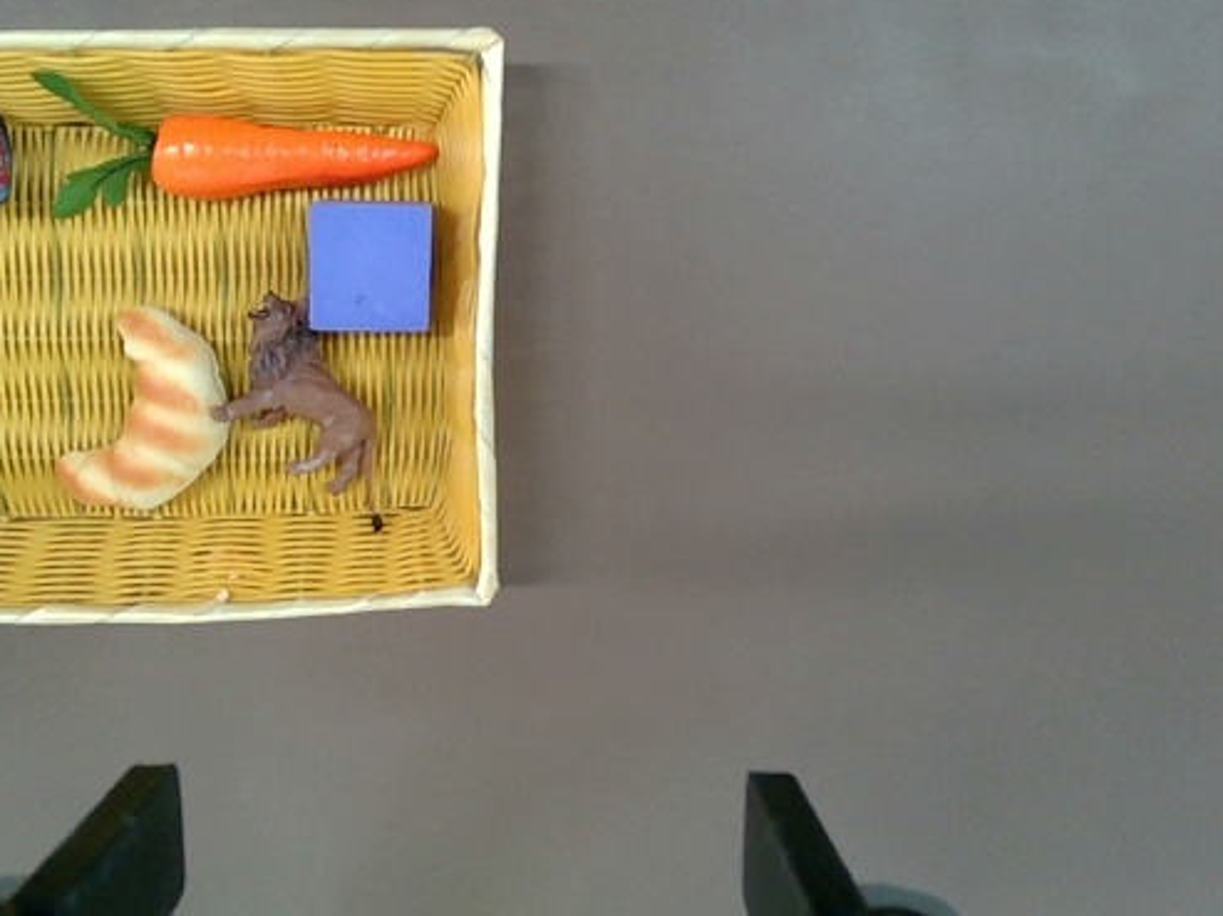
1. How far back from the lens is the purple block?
Relative to the camera, the purple block sits at a depth of 47.3 cm.
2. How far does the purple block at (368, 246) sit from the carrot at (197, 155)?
Between the carrot at (197, 155) and the purple block at (368, 246), the distance is 10.0 cm.
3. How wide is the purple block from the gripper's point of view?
The span of the purple block from edge to edge is 5.9 cm.
